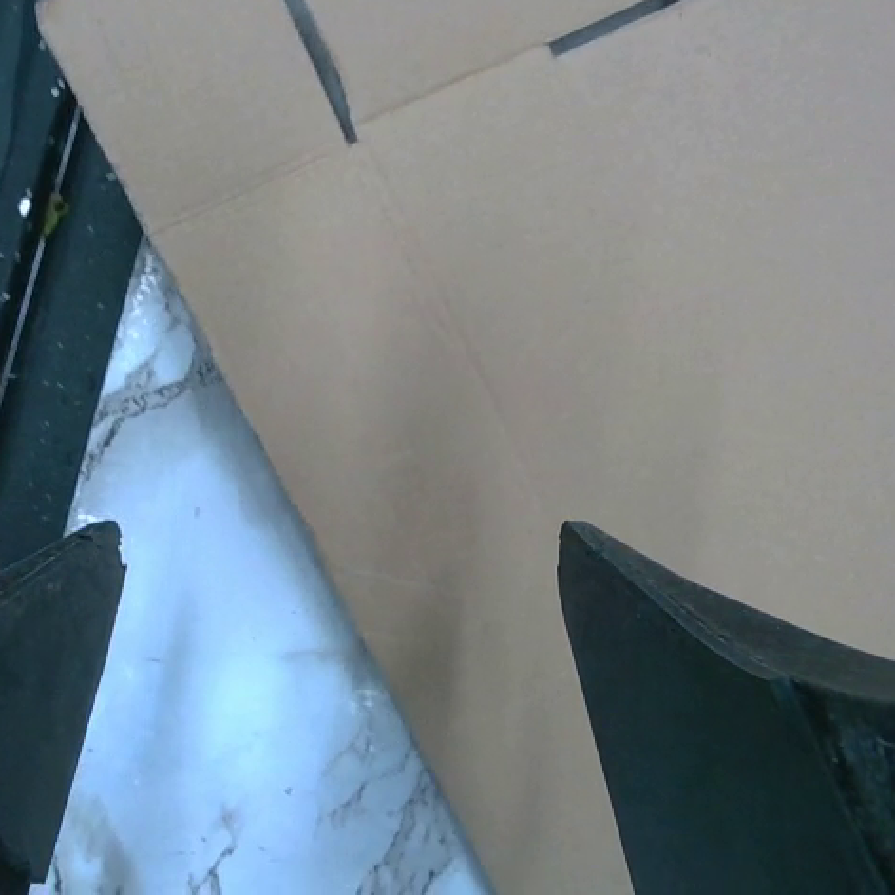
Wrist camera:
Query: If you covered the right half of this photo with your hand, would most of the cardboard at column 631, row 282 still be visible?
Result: no
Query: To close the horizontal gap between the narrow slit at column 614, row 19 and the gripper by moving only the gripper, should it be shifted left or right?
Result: right
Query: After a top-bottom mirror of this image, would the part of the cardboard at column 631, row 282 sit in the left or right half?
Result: right
